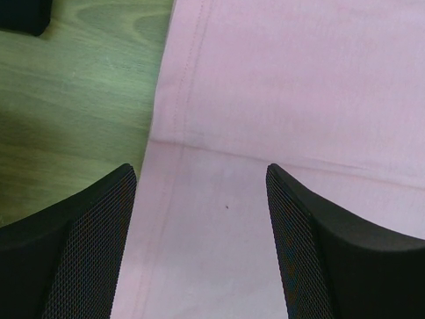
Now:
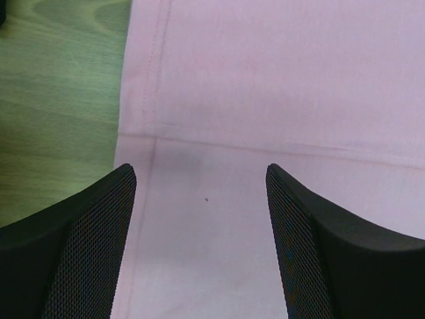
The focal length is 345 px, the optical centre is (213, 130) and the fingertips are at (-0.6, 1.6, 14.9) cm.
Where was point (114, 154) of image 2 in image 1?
[143, 158]
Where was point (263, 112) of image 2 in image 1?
[287, 128]
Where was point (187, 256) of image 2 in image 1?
[205, 261]
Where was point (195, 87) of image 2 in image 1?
[225, 100]
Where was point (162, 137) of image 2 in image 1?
[190, 145]
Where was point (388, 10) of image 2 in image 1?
[408, 41]
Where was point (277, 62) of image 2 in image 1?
[302, 82]
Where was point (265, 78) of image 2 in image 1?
[290, 96]
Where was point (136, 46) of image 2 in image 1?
[172, 57]
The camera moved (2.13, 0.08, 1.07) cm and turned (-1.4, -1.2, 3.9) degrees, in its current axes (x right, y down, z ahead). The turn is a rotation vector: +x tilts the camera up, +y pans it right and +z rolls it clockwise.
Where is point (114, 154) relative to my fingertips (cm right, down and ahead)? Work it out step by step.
Same point in image 1: (143, 158)
Lens distortion: small
Without the rotation = (143, 158) rotated by (1.4, 1.2, -3.9) degrees = (152, 154)
Shift in x = 152 - 114 = 38 px
Pixels from centre = 152 - 213 = -61 px
Depth = (focal length × move right - pixels from centre × move ahead) / shift = (345 × 2.13 - (-61) × 1.07) / 38 = (734.85 - (-65.27)) / 38 = 800.12 / 38 = 21.1 cm
Right of the camera = (x - centre x) × depth / focal length = (114 - 213) × 21.1 / 345 = -6.1 cm
Down from the camera = (y - centre y) × depth / focal length = (154 - 130) × 21.1 / 345 = 1.5 cm
From the fingertips = (right, down, depth) - fingertips = (-6.1, 1.5, 21.1) - (-0.6, 1.6, 14.9) = (-5.5, -0.1, 6.2) cm
Is that point where the fingertips would close? no
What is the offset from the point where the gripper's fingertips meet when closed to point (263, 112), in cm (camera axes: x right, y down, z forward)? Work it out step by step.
Same point in image 1: (287, 128)
Lens distortion: small
Without the rotation = (287, 128) rotated by (1.4, 1.2, -3.9) degrees = (294, 114)
Shift in x = 294 - 263 = 31 px
Pixels from centre = 294 - 213 = 81 px
Depth = (focal length × move right - pixels from centre × move ahead) / shift = (345 × 2.13 - 81 × 1.07) / 31 = (734.85 - 86.67) / 31 = 648.18 / 31 = 20.9 cm
Right of the camera = (x - centre x) × depth / focal length = (263 - 213) × 20.9 / 345 = 3.0 cm
Down from the camera = (y - centre y) × depth / focal length = (112 - 130) × 20.9 / 345 = -1.1 cm
From the fingertips = (right, down, depth) - fingertips = (3.0, -1.1, 20.9) - (-0.6, 1.6, 14.9) = (3.6, -2.7, 6.0) cm
Is that point where the fingertips would close? no
